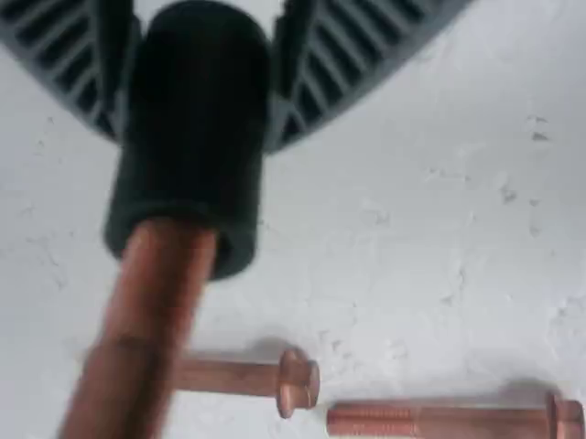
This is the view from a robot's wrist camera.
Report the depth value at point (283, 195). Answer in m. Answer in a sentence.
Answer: Seen from the camera, point (283, 195) lies at a depth of 0.249 m.
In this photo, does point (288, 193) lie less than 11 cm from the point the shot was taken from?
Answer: Nope.
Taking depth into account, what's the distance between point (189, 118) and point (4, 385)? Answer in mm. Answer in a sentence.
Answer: Point (189, 118) and point (4, 385) sit about 213 mm from each other.
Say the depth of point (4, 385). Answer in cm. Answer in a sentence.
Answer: From where the picture was taken, point (4, 385) is about 20.2 cm away.
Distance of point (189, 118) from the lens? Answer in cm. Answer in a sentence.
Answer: The z-distance from the camera to point (189, 118) is 6.3 cm.
